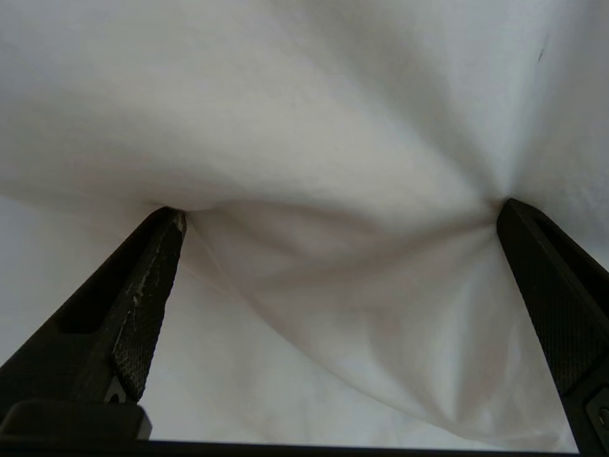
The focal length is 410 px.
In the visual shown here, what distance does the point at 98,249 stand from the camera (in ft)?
0.458

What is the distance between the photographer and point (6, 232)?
133 millimetres

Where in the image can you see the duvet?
[342, 127]

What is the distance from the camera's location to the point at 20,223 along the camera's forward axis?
134 millimetres

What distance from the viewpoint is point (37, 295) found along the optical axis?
13.5cm

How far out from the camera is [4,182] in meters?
0.131

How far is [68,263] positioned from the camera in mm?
137

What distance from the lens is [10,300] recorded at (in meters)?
0.133
